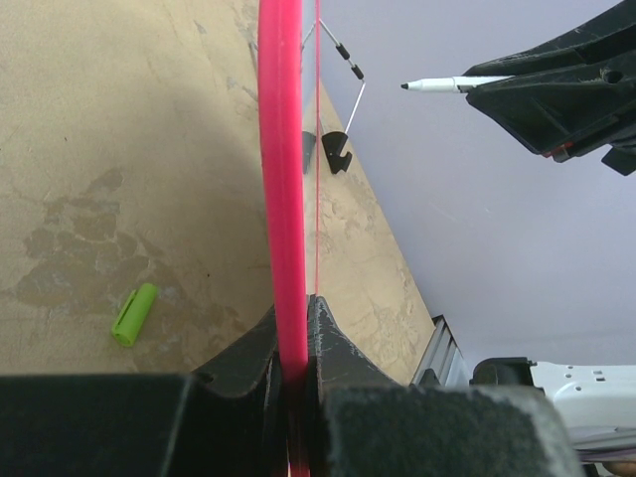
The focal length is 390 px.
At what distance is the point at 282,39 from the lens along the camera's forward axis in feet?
0.199

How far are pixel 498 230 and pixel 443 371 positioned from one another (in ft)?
0.892

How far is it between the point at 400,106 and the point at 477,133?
0.149 meters

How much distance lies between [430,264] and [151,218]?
59.4cm

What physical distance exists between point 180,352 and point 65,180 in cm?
13.3

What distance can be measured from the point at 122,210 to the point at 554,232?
672 millimetres

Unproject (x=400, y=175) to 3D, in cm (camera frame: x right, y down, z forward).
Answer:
(15.0, -13.0, 75.8)

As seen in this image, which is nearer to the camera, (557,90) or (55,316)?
(55,316)

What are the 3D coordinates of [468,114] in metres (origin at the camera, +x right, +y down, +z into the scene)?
(0.257, -0.227, 0.688)

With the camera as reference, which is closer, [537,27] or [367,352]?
[367,352]

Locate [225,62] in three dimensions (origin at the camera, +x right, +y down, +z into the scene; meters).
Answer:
(-0.121, -0.219, 0.469)

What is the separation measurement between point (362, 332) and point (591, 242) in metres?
0.448

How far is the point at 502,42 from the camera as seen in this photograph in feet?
2.111

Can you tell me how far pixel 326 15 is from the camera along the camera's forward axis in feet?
2.483

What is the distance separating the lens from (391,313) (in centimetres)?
58.9

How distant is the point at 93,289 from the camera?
23.0 centimetres

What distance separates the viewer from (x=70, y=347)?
8.15 inches

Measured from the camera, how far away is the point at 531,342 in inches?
28.41

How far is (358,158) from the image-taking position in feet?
2.579

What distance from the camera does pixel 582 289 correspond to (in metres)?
0.668

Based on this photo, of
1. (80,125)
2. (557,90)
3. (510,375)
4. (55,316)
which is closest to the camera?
(55,316)

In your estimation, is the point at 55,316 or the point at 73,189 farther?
the point at 73,189

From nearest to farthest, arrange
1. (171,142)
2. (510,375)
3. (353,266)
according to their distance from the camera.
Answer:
1. (171,142)
2. (510,375)
3. (353,266)
